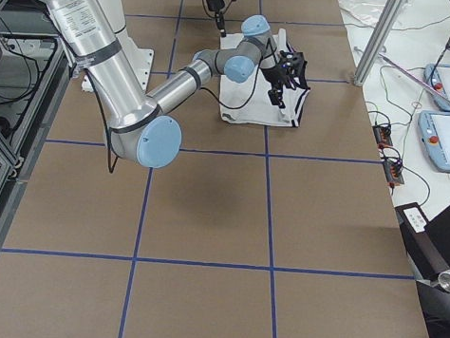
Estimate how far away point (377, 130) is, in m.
1.383
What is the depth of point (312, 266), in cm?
101.2
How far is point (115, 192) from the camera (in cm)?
115.0
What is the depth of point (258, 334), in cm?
91.0
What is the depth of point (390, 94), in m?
1.562
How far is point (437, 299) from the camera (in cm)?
101.9
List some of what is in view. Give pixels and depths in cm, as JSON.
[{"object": "white paper in plastic sleeve", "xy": [364, 0], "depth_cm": 197.7}]
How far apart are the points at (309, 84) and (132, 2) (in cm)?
99.5
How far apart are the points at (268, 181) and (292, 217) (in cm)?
14.8
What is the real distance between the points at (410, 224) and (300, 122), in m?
0.497
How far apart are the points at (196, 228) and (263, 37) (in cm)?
59.6
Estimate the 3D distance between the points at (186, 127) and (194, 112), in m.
0.081
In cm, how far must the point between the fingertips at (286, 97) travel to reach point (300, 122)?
14.4
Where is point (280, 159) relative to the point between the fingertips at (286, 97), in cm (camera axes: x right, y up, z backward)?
-1.9, -21.6, -0.4
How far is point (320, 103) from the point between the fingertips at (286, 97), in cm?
24.3
